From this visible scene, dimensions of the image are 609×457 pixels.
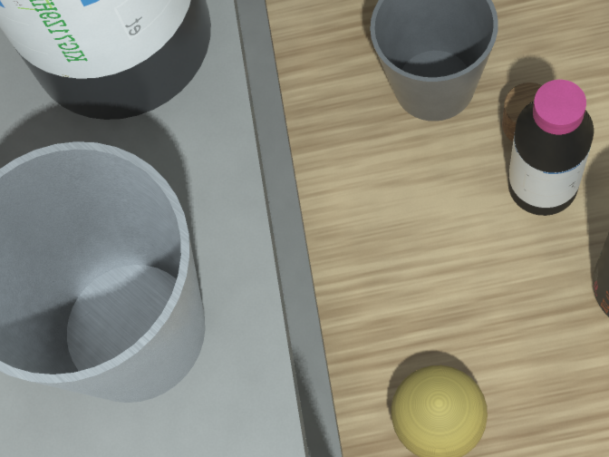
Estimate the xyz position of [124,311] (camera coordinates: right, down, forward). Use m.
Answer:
(-0.077, 0.035, 0.477)

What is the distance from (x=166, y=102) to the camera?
515 millimetres

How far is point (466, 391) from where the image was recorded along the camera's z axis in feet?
2.236

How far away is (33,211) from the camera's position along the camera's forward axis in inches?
16.88

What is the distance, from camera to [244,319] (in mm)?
474

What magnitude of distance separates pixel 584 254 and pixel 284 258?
202 mm

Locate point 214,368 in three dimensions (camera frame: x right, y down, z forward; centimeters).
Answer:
(-3.8, 5.9, 46.8)

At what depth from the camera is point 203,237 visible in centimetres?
49.0

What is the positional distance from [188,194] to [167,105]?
0.046 meters

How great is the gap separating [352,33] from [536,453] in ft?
1.092

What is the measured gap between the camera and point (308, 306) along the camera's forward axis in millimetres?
750

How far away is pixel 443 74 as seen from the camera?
0.814 meters

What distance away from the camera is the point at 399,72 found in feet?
2.393

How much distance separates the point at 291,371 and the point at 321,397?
0.881 feet

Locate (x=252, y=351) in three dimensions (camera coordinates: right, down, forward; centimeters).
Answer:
(-2.2, 5.1, 46.9)

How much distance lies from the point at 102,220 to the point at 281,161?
0.349 meters

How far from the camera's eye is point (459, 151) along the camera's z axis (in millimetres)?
795
